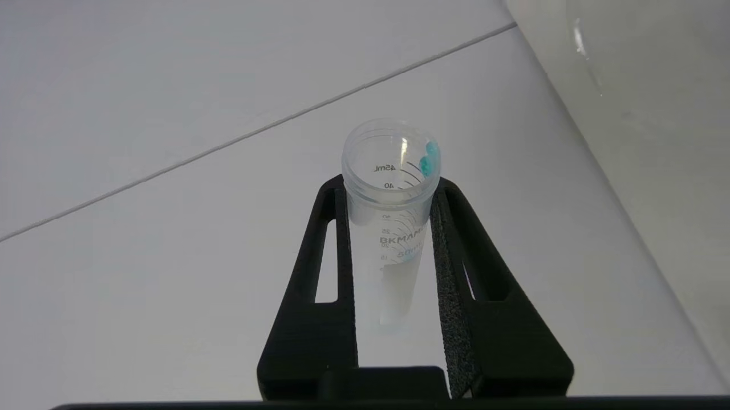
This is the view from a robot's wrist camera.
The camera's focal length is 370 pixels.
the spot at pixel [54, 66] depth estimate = 49.7 cm
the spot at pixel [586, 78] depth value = 31.9 cm
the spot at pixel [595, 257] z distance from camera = 33.2 cm
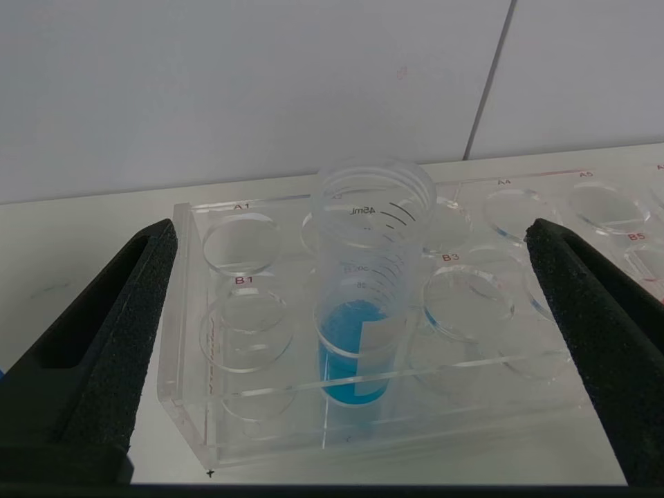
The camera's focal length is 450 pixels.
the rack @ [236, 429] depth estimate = 19.8 cm
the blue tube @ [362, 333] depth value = 13.7 cm
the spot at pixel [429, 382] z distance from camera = 22.4 cm
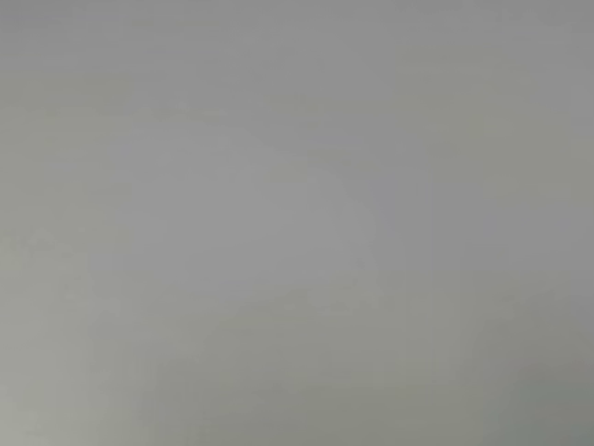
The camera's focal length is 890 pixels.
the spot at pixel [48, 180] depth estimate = 31.8 cm
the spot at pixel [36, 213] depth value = 30.6 cm
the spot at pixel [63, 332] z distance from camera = 26.9 cm
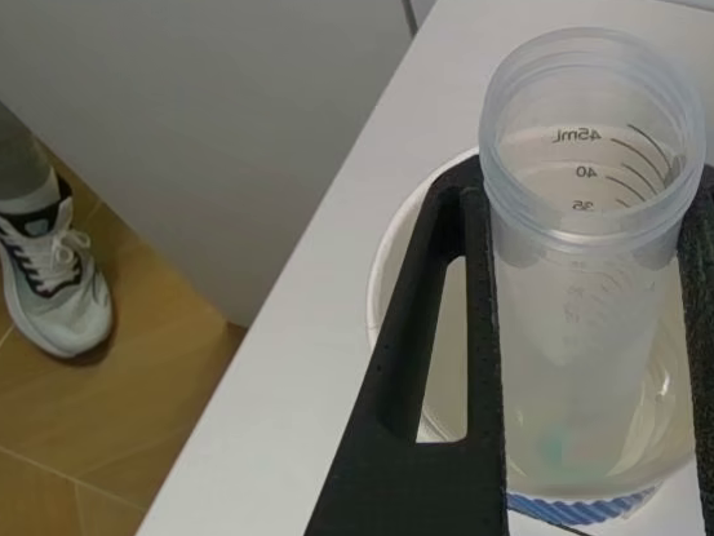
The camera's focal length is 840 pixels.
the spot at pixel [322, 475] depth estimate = 27.4 cm
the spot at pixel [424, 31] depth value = 33.4 cm
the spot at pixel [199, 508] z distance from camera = 27.8 cm
